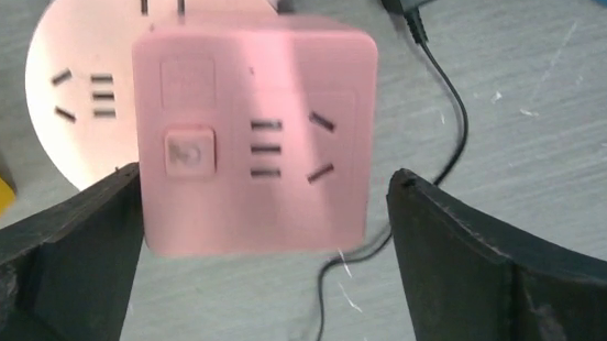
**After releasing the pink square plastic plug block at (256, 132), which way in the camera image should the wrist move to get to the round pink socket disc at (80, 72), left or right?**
left

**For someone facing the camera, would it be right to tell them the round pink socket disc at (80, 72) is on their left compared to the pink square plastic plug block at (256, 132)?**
no

